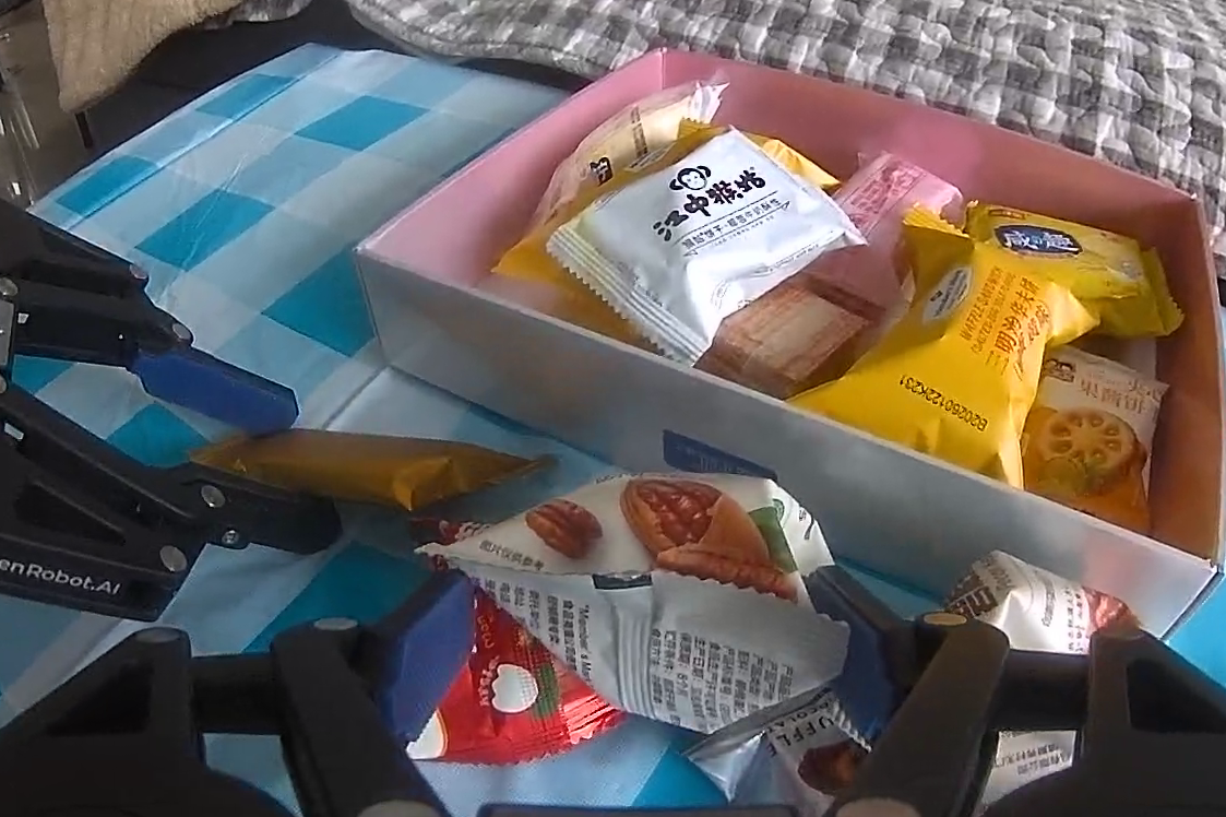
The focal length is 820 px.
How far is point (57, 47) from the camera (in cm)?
61.5
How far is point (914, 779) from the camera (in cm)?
6.2
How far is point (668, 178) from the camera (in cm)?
24.1
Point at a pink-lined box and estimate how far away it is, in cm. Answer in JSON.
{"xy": [913, 518], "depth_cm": 18.1}
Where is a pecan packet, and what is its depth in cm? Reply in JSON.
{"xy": [664, 587], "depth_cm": 13.9}
